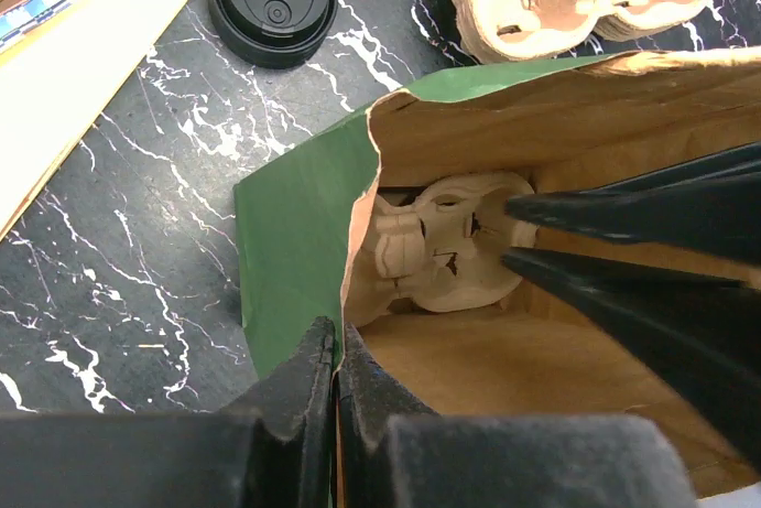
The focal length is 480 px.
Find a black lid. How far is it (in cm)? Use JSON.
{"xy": [273, 30], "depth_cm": 31.2}
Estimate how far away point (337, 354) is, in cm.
11.4
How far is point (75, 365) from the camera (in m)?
0.34
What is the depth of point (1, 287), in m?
0.32
